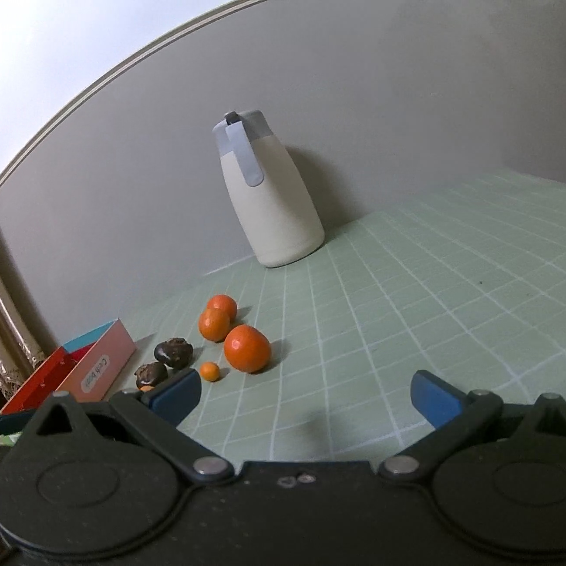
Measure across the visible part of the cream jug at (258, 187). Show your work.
True span ~ 12.6 cm
Edge pixels: (230, 200), (298, 171)
Span in the image = sqrt((298 - 230)**2 + (200 - 171)**2) = 74 px
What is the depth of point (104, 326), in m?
0.473
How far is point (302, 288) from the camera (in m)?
0.440
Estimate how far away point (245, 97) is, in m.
0.567
